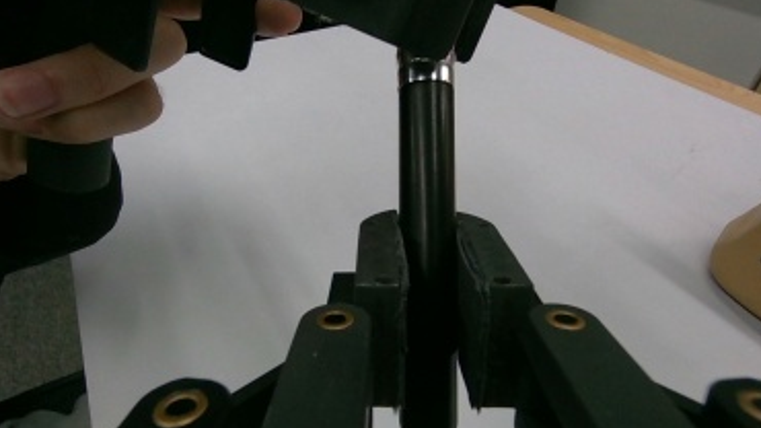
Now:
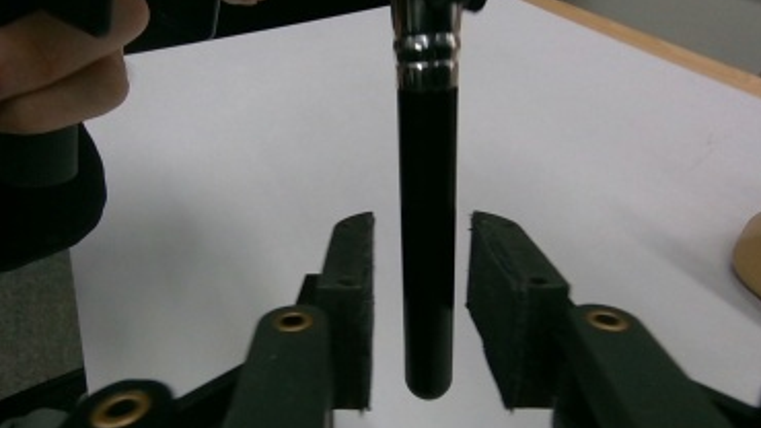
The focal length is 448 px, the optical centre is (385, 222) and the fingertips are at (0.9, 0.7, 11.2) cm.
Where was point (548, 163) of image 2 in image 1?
[539, 169]
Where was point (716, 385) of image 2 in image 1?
[672, 385]
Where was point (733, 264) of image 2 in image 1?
[710, 268]
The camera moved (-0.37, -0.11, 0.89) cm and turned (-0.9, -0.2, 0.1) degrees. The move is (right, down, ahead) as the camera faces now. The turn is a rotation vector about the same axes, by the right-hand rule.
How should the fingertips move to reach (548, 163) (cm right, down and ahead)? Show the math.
Match in image 1: (539, 169)
Lens distortion: small, but the shift is too small to rely on once the turn is undone
Depth by eye ≈ 29.9 cm
Right of the camera = (x - centre x) × depth / focal length = (548 - 385) × 29.9 / 448 = 10.9 cm
Down from the camera = (y - centre y) × depth / focal length = (163 - 222) × 29.9 / 448 = -3.9 cm
From the fingertips = (right, down, depth) - fingertips = (10.9, -3.9, 29.9) - (0.9, 0.7, 11.2) = (10.0, -4.6, 18.7) cm
Is that point where the fingertips would close? no
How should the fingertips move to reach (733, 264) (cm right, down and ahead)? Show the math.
Match in image 1: (710, 268)
Lens distortion: small
With the camera's turn undone = (710, 268) rotated by (0.9, 0.2, -0.1) degrees = (712, 260)
Shift in x = 712 - 733 = -21 px
Pixels from centre = 712 - 385 = 327 px
Depth = (focal length × move right - pixels from centre × move ahead) / shift = (448 × (-0.37) - 327 × 0.89) / (-21) = (-165.76 - 291.03) / (-21) = -456.79 / (-21) = 21.8 cm
Right of the camera ≈ 17.1 cm
Down from the camera ≈ 2.1 cm
From the fingertips = (right, down, depth) - fingertips = (17.1, 2.1, 21.8) - (0.9, 0.7, 11.2) = (16.2, 1.4, 10.6) cm
Is that point where the fingertips would close? no
